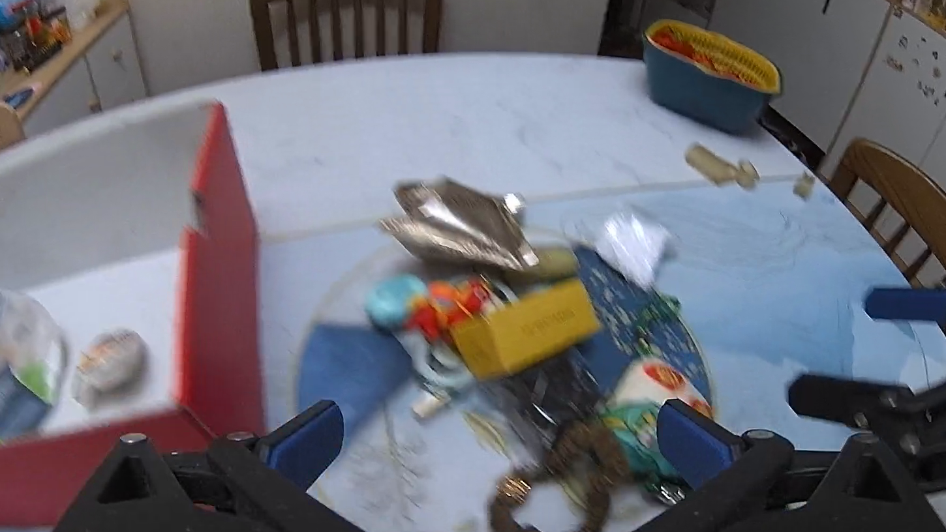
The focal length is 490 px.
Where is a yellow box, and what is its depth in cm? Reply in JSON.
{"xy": [507, 340], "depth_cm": 23.3}
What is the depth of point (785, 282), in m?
0.351
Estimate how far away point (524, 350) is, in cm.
23.6
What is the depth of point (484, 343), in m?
0.235
